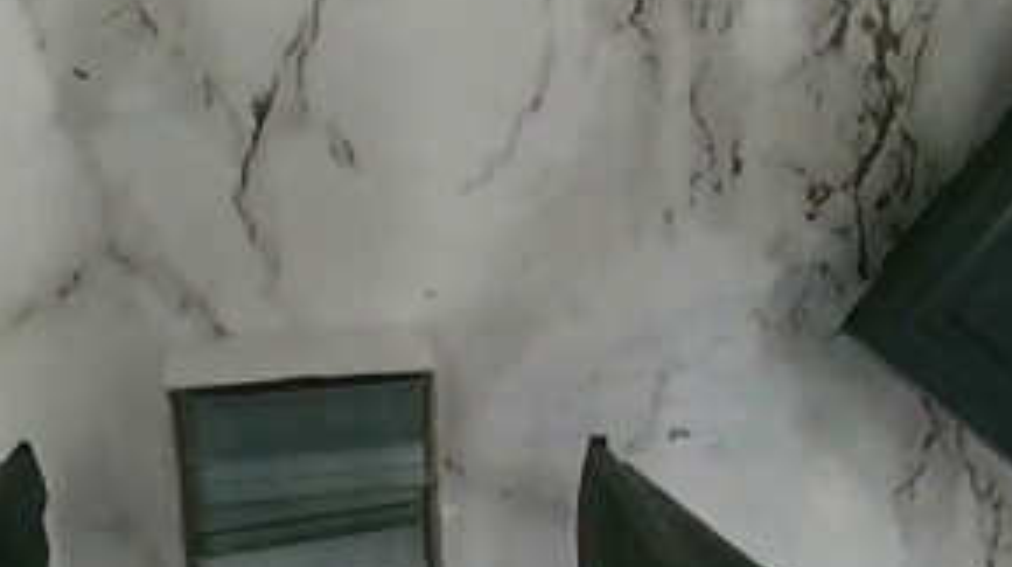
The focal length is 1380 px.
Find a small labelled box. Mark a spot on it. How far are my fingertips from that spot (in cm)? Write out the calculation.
Where the fingertips would meet: at (306, 497), depth ≈ 14.9 cm
Small labelled box: at (302, 428), depth ≈ 14.9 cm
Forward = object depth - fingertip depth = 14.9 - 14.9 = 0.0 cm
Right of the fingertips ≈ 0.0 cm
Down from the fingertips ≈ -0.7 cm
Straight-line distance = sqrt(forward^2 + right^2 + down^2) = sqrt(0.0^2 + 0.0^2 + (-0.7)^2) = 0.7 cm
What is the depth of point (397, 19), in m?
0.15
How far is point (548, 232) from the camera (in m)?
0.16
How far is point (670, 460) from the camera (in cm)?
16.8
